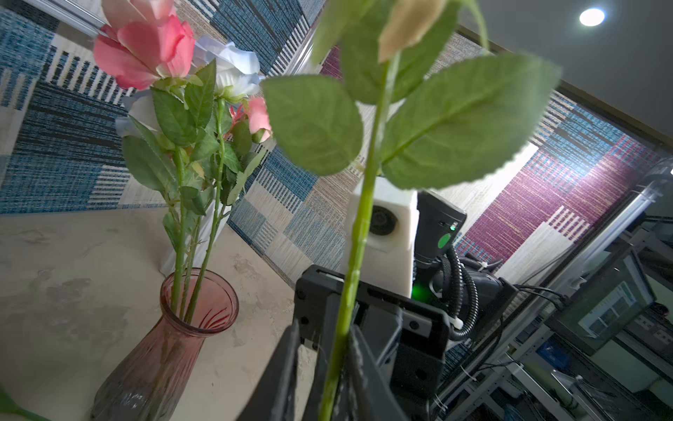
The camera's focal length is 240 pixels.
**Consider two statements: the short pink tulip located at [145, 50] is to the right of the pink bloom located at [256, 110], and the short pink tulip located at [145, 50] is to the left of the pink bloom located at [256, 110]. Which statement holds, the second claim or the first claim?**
the second claim

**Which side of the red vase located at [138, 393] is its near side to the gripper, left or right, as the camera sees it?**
right

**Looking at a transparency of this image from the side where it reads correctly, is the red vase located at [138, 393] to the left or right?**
left

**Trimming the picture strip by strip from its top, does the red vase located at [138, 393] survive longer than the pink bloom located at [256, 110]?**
yes

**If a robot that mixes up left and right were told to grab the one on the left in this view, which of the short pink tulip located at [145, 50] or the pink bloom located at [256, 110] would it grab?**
the pink bloom

